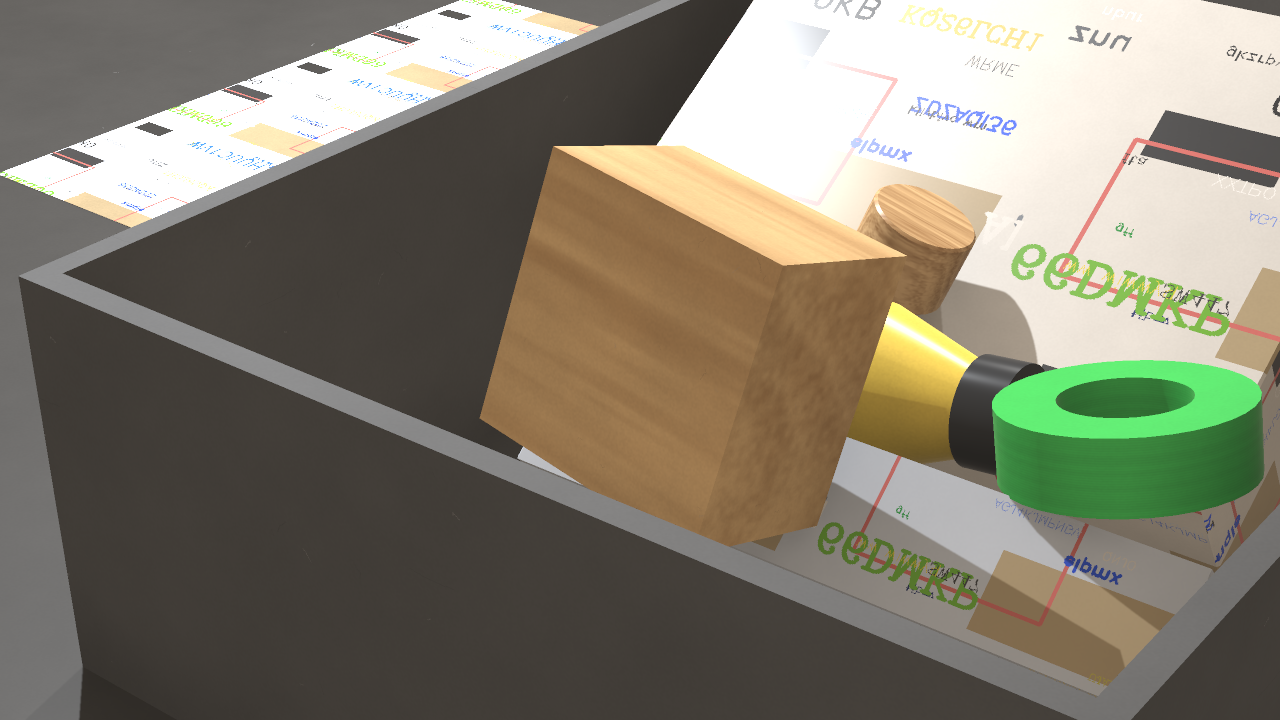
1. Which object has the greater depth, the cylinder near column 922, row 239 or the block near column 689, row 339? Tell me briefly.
I'd go with the cylinder.
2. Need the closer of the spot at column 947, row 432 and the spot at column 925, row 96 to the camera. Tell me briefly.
The spot at column 947, row 432 is nearer the lens.
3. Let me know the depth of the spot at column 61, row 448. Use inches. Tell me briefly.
Close to 21.4 inches.
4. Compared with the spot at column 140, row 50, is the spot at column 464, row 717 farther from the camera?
No.
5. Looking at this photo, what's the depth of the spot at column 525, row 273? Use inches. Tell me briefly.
19.7 inches from the camera.
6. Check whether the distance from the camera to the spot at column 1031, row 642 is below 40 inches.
Yes.
